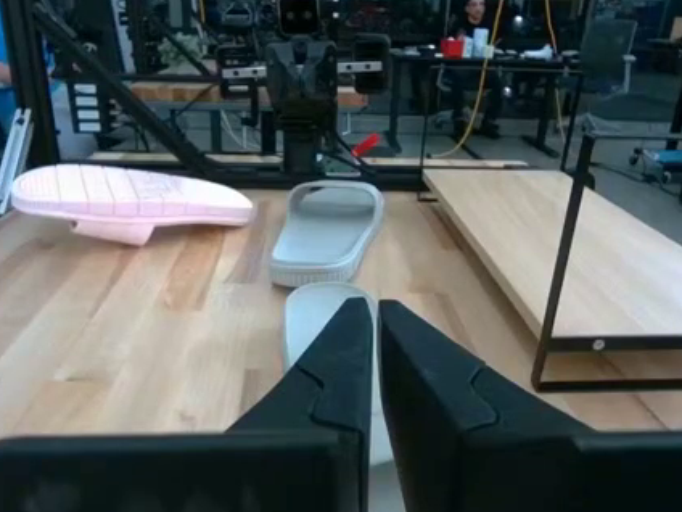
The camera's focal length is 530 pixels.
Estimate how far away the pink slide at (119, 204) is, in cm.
53.7
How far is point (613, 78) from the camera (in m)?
4.29
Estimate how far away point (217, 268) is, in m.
0.52
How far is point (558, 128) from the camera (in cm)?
470.1
